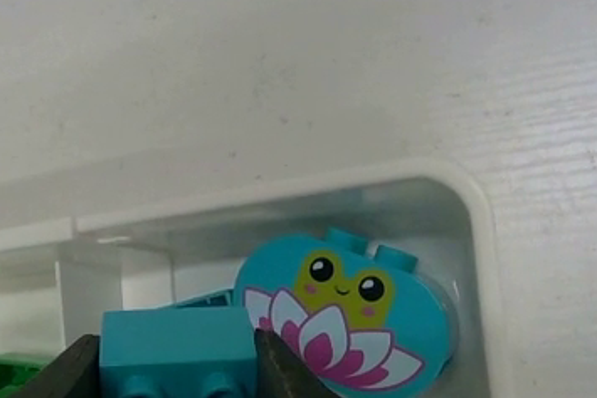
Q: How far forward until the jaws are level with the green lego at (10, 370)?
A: 1.8 inches
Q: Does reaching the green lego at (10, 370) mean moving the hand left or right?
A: left
